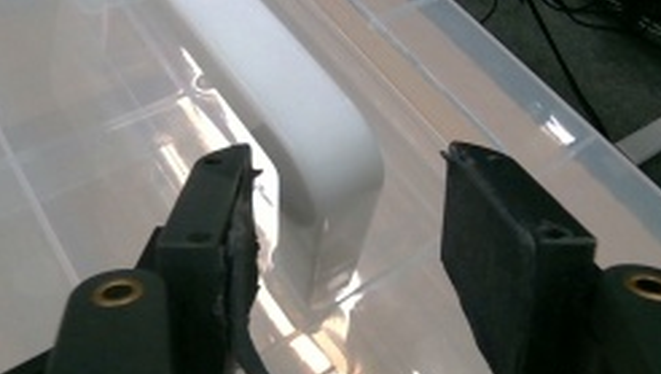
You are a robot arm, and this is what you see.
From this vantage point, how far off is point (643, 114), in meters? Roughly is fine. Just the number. 1.46
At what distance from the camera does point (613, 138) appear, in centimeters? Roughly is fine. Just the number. 139
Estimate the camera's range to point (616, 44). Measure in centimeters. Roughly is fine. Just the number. 159
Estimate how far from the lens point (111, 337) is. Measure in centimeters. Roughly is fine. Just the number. 6
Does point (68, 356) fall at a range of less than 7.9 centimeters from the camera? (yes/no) yes
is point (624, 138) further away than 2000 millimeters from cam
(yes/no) no
